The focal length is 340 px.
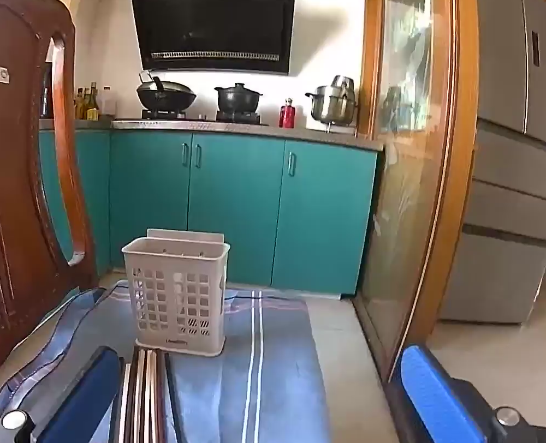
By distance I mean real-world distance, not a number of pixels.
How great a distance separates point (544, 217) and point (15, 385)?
1.944 meters

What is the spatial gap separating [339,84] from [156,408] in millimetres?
1701

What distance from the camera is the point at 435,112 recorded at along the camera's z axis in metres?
0.897

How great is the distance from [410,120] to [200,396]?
3.721 feet

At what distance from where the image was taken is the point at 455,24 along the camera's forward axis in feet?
2.358

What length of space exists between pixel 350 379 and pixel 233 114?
1.288 meters

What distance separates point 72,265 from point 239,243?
105.3 cm

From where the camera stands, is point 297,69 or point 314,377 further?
point 297,69

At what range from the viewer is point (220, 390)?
37.0cm

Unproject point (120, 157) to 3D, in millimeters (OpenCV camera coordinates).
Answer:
(-700, -307, 1427)

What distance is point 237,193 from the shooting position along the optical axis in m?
1.463

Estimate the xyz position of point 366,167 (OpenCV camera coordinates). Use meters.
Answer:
(0.409, -0.242, 1.419)

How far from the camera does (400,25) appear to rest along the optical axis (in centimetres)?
122.8

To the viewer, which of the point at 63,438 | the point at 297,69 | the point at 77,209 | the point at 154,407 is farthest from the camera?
the point at 297,69

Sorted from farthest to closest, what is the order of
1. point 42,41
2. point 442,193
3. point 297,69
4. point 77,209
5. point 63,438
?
1. point 297,69
2. point 442,193
3. point 77,209
4. point 42,41
5. point 63,438

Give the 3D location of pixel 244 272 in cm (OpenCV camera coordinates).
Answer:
(-13.4, 23.8, 155.2)

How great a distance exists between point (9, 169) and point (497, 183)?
1.621 metres

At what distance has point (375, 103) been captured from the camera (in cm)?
160.4

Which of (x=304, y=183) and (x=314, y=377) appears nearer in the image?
(x=314, y=377)

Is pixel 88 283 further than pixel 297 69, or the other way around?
pixel 297 69

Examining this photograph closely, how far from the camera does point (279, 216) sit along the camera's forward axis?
4.868 feet

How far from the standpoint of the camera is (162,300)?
42.7 cm

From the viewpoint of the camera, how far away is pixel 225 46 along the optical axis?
1656 millimetres
